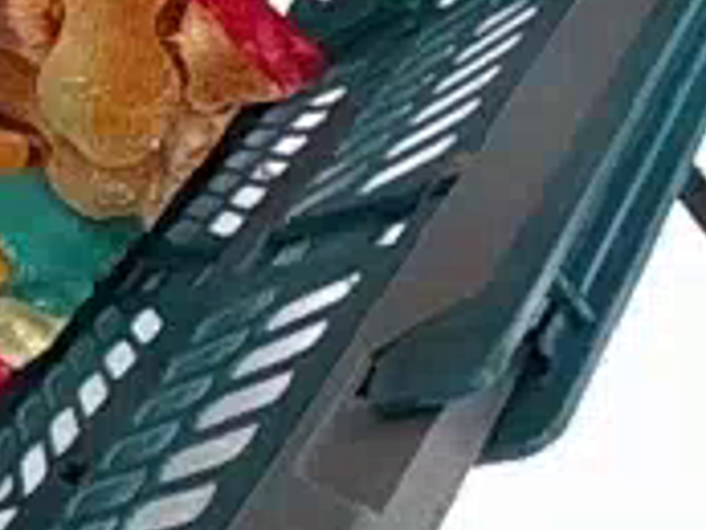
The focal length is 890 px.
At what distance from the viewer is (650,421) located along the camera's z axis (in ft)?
1.15

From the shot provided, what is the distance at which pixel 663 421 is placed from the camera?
0.35 meters

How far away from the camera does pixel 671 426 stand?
357 millimetres

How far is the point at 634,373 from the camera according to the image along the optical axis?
13.62 inches
